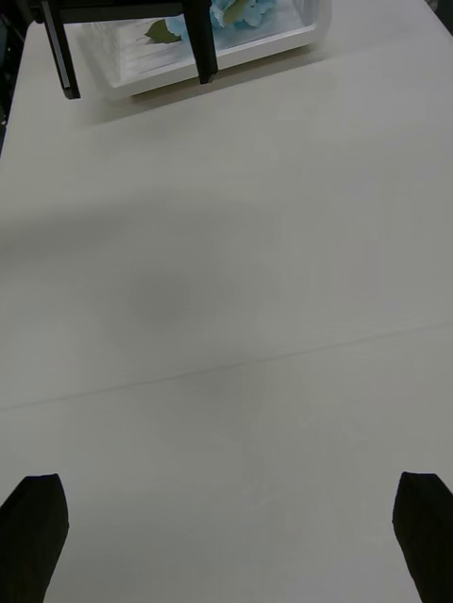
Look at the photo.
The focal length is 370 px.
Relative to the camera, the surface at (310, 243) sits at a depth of 42 centimeters.
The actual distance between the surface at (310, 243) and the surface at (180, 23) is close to 45 centimeters.
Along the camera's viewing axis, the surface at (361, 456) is 32 centimeters out.
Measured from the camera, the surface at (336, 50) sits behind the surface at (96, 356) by 16 centimeters.
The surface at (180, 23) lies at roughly 59 centimeters from the camera.
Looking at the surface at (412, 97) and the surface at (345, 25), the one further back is the surface at (345, 25).
